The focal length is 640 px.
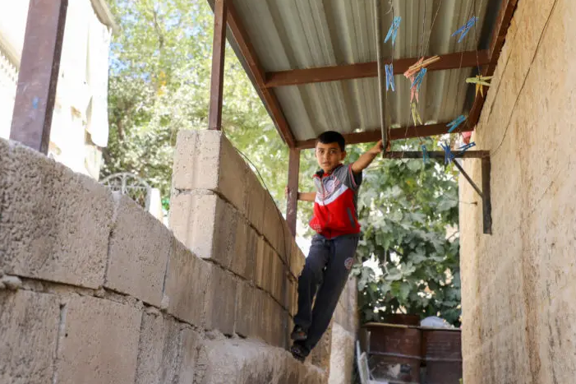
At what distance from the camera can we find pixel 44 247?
161 cm

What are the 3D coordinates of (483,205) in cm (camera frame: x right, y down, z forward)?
(151, 11, 492)

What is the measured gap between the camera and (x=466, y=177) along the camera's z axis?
4.87 m

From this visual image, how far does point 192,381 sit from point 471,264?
4.06 meters

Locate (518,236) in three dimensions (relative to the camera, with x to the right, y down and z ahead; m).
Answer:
(1.37, 0.26, 3.79)

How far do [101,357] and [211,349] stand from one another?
3.70 feet

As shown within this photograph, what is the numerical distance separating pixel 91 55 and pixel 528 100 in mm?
8722

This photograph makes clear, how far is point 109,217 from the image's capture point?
2024 mm

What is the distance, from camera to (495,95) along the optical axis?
462 centimetres

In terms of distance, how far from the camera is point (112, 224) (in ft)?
6.73

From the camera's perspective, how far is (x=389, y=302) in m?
12.1

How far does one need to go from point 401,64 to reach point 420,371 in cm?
772

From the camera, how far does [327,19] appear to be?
428 centimetres

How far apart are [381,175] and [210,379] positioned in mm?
7836

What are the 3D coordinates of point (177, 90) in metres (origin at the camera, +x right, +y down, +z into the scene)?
(-3.02, -2.78, 17.48)

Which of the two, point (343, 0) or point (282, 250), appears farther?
point (282, 250)

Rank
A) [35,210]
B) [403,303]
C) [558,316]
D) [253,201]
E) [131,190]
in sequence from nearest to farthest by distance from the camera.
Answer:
[35,210], [558,316], [253,201], [403,303], [131,190]

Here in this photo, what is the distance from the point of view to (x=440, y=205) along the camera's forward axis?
10823mm

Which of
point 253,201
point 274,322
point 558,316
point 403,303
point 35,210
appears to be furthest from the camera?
point 403,303

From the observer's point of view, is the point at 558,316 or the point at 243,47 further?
the point at 243,47

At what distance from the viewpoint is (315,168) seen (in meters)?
10.9

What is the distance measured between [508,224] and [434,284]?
26.1 ft

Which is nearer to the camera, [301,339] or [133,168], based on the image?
[301,339]
